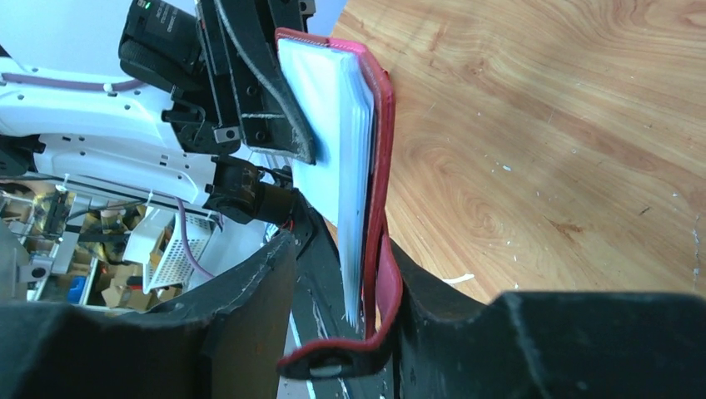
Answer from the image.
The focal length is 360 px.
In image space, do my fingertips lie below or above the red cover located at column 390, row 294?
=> above
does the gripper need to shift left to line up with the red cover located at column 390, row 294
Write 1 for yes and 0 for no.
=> 0
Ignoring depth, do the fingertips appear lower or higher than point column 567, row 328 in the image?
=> higher
